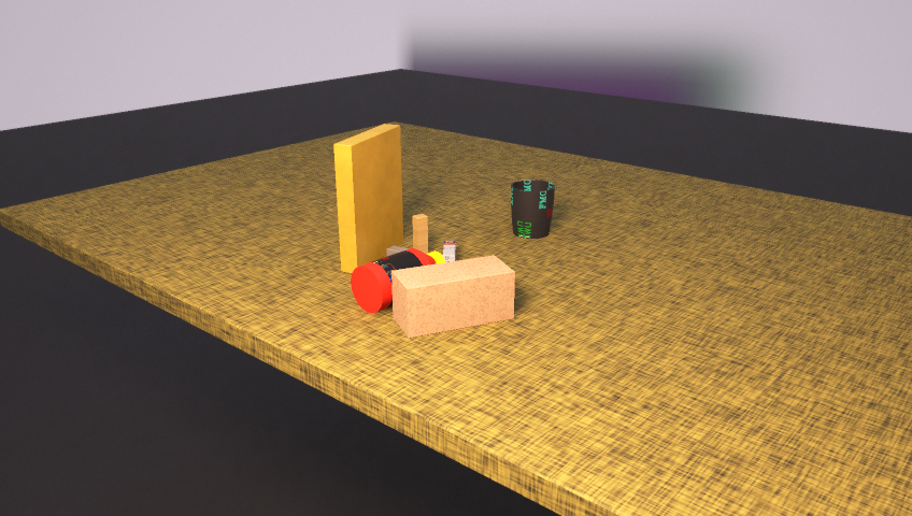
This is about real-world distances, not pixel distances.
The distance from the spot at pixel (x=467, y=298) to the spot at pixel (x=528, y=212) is 29.1 centimetres.
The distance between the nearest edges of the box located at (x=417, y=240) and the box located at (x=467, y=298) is 16.3 centimetres.
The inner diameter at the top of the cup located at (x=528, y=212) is 5.7 centimetres.
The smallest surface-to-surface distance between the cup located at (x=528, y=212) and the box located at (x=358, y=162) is 15.5 centimetres.
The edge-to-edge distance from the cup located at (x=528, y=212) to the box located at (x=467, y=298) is 21.4 centimetres.
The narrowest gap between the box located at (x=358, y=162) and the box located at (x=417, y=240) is 3.4 centimetres.
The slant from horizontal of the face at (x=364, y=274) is 89 degrees.
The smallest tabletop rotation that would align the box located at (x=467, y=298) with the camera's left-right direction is 22 degrees.
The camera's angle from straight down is 69 degrees.
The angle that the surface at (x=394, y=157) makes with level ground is 90 degrees.
